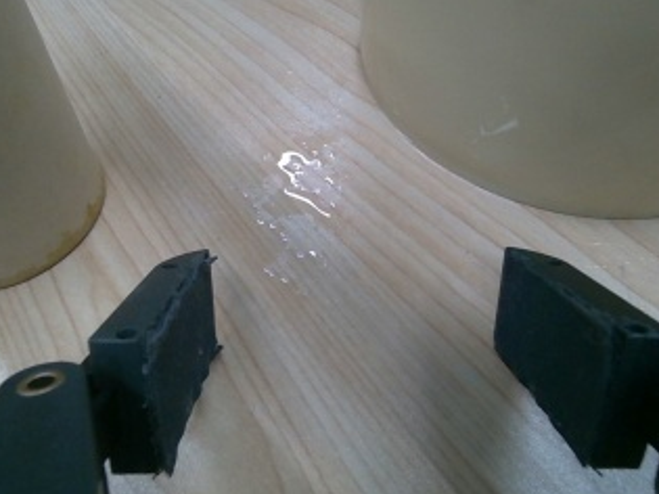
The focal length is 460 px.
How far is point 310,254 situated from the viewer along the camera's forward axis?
0.383 feet

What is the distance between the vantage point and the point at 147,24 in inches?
6.48

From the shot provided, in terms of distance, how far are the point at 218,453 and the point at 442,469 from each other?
1.79 inches

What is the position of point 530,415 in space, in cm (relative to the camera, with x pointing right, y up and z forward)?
(4.3, -3.6, 9.8)

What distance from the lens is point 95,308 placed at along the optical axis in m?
0.11

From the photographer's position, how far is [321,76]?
0.15m

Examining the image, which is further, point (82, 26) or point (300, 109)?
point (82, 26)

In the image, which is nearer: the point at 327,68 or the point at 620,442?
the point at 620,442

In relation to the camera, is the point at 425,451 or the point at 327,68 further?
the point at 327,68

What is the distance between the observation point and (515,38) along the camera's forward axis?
9.6cm

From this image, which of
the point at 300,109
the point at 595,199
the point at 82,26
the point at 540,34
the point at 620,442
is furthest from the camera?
the point at 82,26

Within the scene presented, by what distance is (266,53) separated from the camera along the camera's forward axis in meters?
0.16

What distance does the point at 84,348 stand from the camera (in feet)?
0.34

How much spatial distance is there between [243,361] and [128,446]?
4.1 centimetres

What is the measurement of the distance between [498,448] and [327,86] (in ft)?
0.38

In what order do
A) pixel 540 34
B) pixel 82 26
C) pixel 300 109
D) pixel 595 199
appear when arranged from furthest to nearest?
pixel 82 26 > pixel 300 109 > pixel 595 199 > pixel 540 34

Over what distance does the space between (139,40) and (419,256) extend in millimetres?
126

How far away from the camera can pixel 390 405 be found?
98mm

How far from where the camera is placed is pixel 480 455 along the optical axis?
3.68 inches

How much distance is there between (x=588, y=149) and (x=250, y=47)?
0.11m

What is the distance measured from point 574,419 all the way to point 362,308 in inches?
1.98

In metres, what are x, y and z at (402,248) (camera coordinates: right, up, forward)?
(0.019, 0.000, 0.118)

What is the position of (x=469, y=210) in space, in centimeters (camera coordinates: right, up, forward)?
(3.8, 1.0, 12.4)
